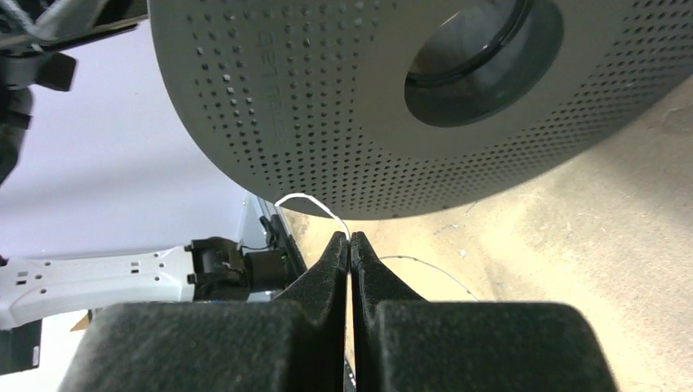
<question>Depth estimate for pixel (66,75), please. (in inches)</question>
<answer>9.8</answer>
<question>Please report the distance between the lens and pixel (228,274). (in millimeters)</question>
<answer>479</answer>
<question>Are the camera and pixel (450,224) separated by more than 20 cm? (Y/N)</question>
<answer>Y</answer>
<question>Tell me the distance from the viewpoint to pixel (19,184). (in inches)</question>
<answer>23.6</answer>
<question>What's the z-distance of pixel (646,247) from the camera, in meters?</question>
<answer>0.167</answer>
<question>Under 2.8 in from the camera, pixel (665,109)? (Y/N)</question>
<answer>N</answer>
